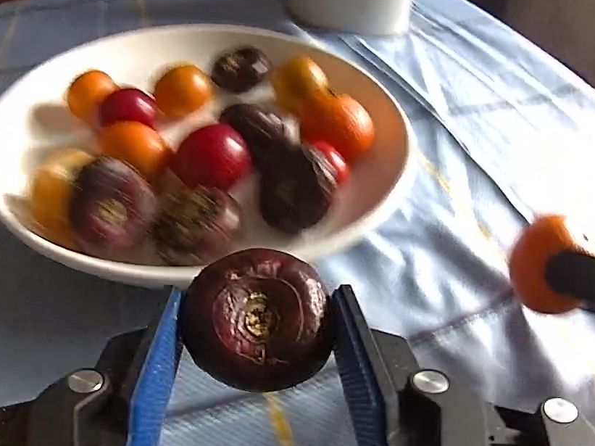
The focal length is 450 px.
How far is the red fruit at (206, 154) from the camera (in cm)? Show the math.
Actual size ≈ 3.3 cm
Opposite edges: (189, 135), (234, 184)
Size in pixels = √((234 - 189)² + (184 - 135)²) = 67 px
Depth = focal length × actual size / size in pixels = 450 × 3.3 / 67 = 22.2 cm
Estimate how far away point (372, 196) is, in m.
0.223
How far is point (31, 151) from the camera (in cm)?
25.2
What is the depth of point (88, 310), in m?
0.191
